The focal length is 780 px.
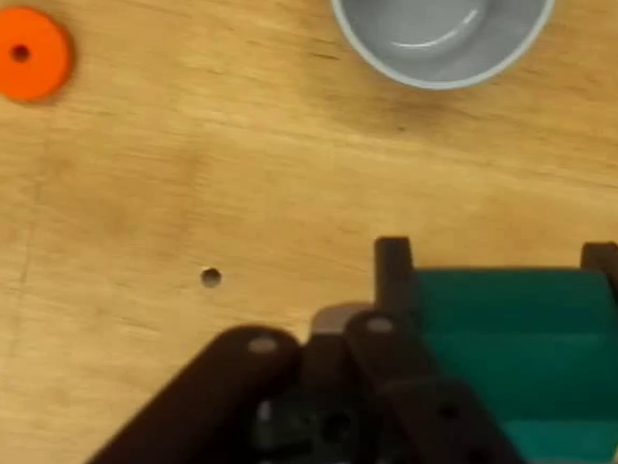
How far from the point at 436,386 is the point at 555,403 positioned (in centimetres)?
4.4

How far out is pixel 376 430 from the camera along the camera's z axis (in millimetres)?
106

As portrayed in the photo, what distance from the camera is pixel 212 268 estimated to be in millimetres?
359

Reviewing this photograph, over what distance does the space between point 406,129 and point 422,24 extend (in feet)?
0.155

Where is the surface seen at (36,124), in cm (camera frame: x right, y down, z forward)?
(-11.4, -4.6, 33.5)

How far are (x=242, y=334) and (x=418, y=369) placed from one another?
0.093 feet

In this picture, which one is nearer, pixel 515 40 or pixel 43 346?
pixel 515 40

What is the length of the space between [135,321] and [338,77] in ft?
0.471

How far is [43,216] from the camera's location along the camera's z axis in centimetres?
34.6

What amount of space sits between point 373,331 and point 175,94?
0.235m

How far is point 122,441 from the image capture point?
0.100m

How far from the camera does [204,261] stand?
35.8 cm

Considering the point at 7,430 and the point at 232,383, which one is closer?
the point at 232,383

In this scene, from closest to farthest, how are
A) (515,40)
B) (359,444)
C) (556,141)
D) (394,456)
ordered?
(394,456)
(359,444)
(515,40)
(556,141)

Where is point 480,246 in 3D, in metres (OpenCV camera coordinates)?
(0.082, 0.007, 0.369)

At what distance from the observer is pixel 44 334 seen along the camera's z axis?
1.183 ft

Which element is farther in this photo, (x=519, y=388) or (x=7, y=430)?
(x=7, y=430)

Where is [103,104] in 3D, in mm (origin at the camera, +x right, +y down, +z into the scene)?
(-87, -55, 336)

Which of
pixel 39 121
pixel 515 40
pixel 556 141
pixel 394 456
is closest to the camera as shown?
pixel 394 456

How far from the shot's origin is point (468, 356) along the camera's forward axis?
0.137 meters

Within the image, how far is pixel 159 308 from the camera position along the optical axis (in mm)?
362

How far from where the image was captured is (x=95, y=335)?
36.3cm

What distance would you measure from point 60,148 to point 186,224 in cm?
6.2
